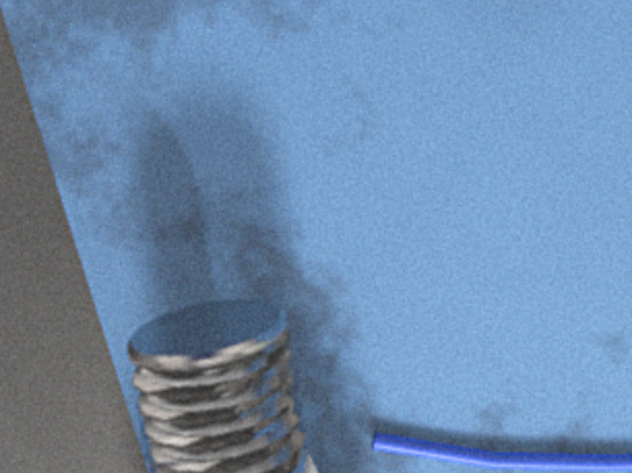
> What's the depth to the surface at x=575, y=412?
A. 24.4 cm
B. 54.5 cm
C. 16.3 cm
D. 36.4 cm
C
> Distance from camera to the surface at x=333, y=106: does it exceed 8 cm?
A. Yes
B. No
A
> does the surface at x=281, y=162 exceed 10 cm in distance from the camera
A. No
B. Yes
B
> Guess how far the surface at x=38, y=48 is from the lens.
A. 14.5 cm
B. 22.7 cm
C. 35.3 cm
A
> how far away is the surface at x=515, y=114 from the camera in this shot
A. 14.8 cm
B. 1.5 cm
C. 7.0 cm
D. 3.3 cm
A
